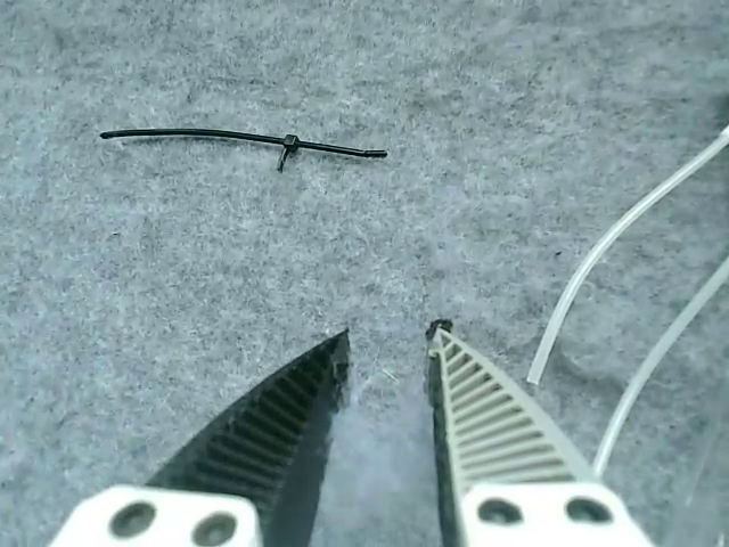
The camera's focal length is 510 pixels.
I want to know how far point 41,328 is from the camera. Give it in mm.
Estimated at 195 millimeters.
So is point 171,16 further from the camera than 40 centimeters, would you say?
No.
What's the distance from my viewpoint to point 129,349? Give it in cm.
Close to 18.7 centimeters.
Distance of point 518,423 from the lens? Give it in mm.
It's roughly 96 millimeters from the lens.
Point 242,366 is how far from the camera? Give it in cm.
That's 17.7 centimeters.
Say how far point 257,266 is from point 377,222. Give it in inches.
My estimate is 1.8 inches.
